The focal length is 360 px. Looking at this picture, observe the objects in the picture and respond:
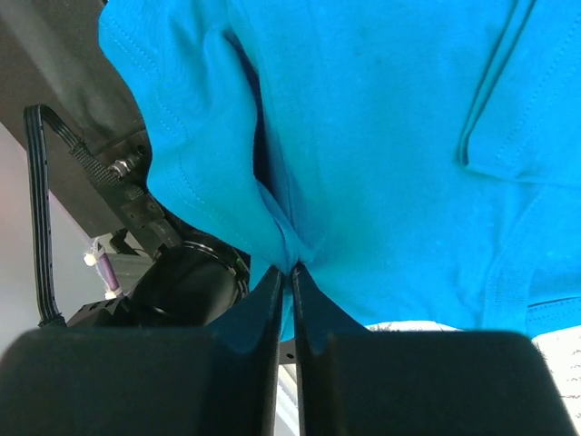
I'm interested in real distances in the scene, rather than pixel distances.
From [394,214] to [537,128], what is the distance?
0.067 m

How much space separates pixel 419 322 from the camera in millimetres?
215

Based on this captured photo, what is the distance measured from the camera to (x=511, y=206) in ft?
0.530

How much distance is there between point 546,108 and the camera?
13.6 centimetres

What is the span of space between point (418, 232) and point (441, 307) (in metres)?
0.052

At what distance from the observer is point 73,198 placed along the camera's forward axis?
0.244 meters

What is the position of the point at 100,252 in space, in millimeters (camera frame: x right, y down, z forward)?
(-148, 24, 275)

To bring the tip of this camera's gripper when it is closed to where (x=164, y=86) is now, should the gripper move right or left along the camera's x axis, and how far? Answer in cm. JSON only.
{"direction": "left", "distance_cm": 5.2}

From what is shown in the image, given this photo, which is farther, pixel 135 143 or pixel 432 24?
pixel 135 143

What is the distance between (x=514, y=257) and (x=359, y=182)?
0.281 ft

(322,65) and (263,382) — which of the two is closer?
(263,382)

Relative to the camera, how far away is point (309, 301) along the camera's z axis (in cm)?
9.8

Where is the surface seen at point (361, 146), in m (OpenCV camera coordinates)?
(0.032, -0.034, 0.159)

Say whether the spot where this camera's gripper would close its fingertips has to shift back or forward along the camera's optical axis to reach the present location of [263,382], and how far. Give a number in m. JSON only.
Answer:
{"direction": "back", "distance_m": 0.083}

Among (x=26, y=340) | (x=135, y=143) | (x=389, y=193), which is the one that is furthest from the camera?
(x=135, y=143)

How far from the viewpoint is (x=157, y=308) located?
7.25 inches

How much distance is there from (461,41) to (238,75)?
87mm

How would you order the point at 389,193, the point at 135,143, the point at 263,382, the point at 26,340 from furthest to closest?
the point at 135,143 → the point at 389,193 → the point at 263,382 → the point at 26,340

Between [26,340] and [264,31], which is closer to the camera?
[26,340]

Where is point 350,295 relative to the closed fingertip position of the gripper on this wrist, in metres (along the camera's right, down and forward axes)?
(0.035, 0.022, 0.051)

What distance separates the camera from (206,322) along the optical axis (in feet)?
0.639

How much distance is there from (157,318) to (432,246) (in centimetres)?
14.5

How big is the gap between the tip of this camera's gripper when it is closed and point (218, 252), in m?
0.085

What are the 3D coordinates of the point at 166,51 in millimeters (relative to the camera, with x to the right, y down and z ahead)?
(-50, -69, 143)

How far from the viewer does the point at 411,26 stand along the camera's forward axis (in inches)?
5.17

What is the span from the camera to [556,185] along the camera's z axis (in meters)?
0.151

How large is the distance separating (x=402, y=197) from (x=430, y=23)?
0.073 m
